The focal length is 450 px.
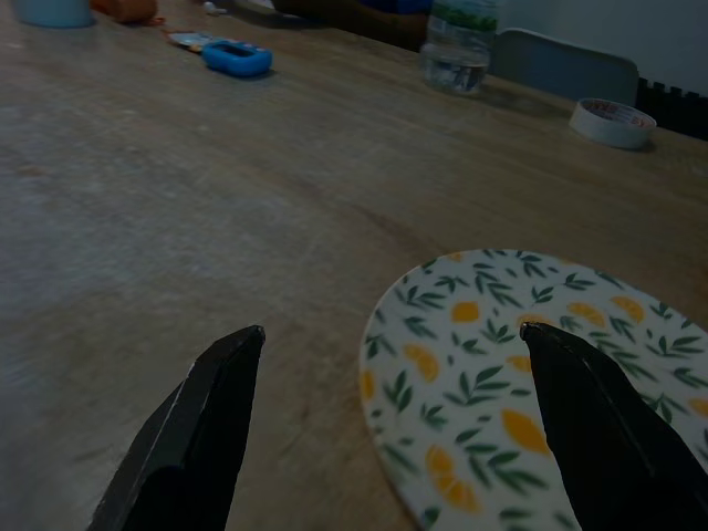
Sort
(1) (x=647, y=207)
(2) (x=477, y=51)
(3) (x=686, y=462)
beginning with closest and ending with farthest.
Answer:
(3) (x=686, y=462), (1) (x=647, y=207), (2) (x=477, y=51)

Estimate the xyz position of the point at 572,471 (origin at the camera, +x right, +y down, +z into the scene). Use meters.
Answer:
(0.041, 0.041, 0.083)

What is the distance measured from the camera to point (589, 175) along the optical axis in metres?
0.410

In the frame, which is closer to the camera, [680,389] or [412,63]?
[680,389]

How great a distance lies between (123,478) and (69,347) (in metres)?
0.152

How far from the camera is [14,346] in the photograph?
0.184 m

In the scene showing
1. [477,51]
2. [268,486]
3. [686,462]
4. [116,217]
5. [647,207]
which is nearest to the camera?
[686,462]

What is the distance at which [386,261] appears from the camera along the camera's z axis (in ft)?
0.866

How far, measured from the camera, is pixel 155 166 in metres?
0.313

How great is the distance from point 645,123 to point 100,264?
56.0 cm

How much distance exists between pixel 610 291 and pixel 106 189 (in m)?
0.315

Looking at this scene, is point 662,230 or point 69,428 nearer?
point 69,428

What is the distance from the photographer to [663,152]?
490 mm

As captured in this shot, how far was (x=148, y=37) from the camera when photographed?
1.828 feet

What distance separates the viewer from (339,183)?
330mm

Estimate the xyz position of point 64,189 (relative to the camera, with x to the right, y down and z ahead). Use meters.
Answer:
(-0.179, -0.041, 0.276)

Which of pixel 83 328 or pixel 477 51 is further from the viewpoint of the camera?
pixel 477 51

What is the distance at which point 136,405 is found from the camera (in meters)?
0.171

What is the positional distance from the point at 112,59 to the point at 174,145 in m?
0.219

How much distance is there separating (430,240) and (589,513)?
0.219 metres

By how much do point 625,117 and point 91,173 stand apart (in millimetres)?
551

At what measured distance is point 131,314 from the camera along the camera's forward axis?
0.674 ft

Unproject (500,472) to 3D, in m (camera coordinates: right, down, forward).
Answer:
(0.056, 0.082, 0.165)
